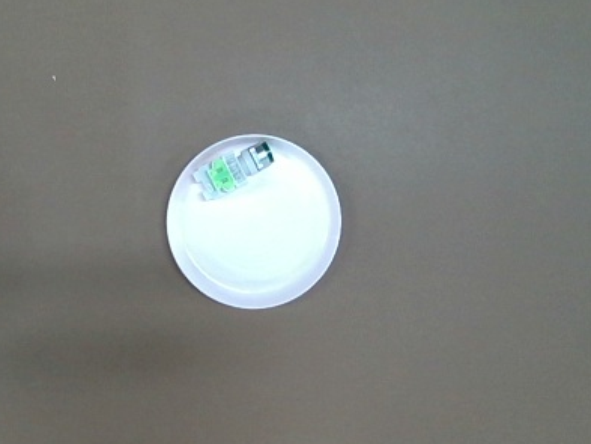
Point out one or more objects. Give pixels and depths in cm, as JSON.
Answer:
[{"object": "pink plate", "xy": [253, 249], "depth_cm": 63.3}]

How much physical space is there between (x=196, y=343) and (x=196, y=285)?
7.1 cm

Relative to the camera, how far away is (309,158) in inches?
24.47

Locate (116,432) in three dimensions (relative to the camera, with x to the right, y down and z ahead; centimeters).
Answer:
(-20.4, 24.1, 63.3)

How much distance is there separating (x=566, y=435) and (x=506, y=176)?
0.305 metres

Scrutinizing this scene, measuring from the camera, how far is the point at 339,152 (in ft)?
2.093

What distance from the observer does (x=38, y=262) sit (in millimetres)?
612

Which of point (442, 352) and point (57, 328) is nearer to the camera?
point (57, 328)

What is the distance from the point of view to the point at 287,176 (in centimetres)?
63.0

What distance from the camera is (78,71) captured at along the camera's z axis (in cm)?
60.4

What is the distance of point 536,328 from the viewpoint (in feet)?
2.207

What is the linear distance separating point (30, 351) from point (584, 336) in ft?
2.033

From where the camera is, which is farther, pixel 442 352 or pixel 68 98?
pixel 442 352

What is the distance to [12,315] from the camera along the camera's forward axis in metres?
0.612

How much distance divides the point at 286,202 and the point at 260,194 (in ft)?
0.094

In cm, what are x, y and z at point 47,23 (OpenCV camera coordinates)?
(-26.1, -20.9, 59.8)

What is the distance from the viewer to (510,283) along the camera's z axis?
0.666 meters
